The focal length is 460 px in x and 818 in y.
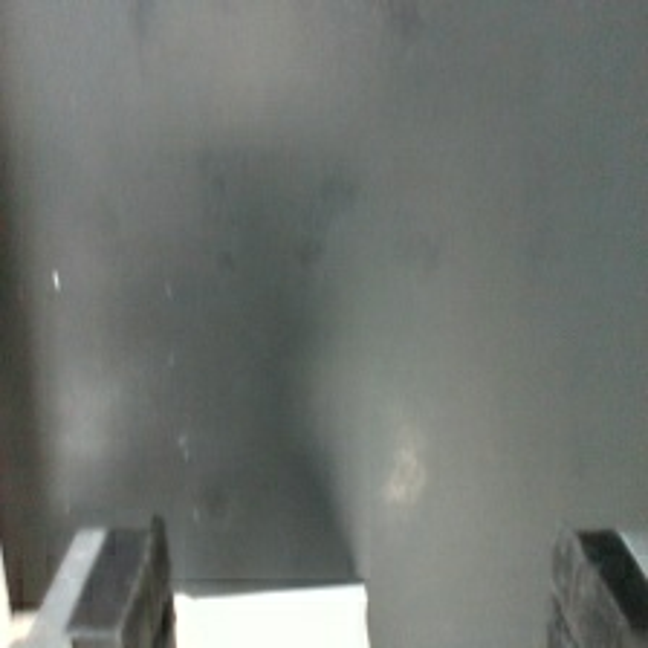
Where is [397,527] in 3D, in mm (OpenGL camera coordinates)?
(23, -40, -154)

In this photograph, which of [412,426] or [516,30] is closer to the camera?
[516,30]

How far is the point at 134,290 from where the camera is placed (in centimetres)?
12.8

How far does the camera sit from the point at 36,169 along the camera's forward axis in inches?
4.66

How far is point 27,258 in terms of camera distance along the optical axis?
123 mm

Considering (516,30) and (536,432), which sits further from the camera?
(536,432)

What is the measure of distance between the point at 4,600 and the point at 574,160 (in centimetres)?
18.8

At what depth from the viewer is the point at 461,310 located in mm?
140

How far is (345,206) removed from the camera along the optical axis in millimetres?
129

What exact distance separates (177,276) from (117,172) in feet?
0.071

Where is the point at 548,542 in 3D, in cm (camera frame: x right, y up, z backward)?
(7.7, -4.4, -16.2)

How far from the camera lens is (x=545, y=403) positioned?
0.491 ft

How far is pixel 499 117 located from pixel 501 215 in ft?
0.054

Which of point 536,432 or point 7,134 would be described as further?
point 536,432

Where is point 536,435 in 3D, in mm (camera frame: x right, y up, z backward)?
(69, -22, -152)

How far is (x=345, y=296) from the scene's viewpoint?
135 millimetres

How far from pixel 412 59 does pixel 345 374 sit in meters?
0.055

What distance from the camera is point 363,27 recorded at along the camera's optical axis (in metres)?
0.119

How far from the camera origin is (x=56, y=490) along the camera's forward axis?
138 mm

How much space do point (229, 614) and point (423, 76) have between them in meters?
0.114

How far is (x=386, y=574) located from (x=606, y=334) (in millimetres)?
84
